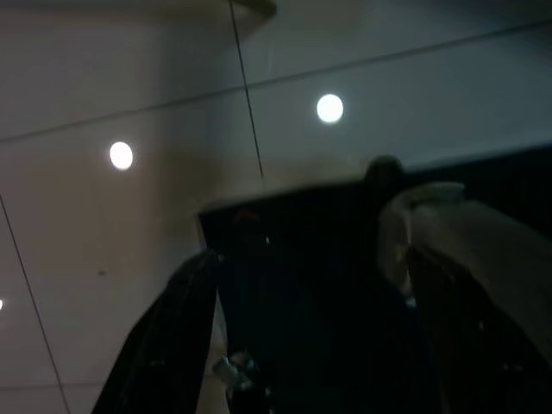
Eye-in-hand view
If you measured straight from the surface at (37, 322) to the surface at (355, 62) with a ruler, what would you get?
0.882m
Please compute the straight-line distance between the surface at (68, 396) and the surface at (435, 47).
Around 1.078m, point to point.
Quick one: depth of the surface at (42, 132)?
Maybe 0.733m.
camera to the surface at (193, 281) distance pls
Maybe 0.091m.
